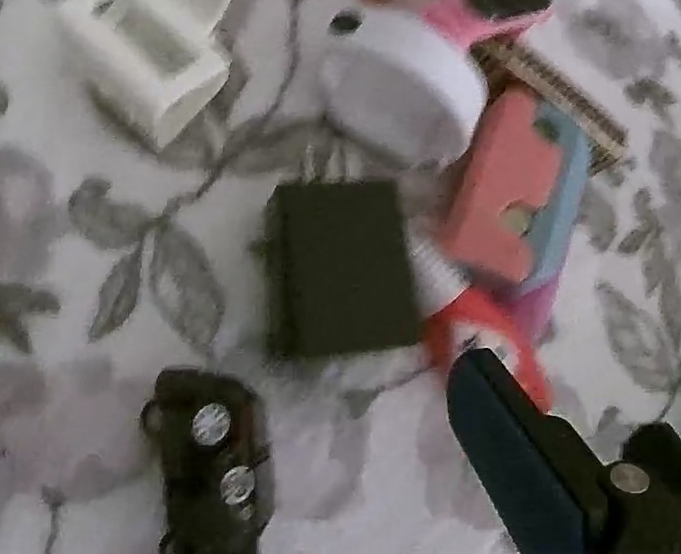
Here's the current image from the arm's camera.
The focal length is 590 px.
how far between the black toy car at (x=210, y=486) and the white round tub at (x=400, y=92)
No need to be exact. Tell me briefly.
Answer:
That's roughly 13 cm.
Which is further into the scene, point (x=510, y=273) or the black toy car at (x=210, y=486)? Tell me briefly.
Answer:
Point (x=510, y=273), it's more distant.
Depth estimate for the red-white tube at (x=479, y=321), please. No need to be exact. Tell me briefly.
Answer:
Estimated at 19 cm.
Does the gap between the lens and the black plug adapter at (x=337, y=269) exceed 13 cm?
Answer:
Yep
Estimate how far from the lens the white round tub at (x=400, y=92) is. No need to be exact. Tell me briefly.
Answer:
Estimated at 18 cm.
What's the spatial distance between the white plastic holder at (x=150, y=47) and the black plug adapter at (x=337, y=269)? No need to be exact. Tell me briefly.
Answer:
Roughly 9 cm in a straight line.
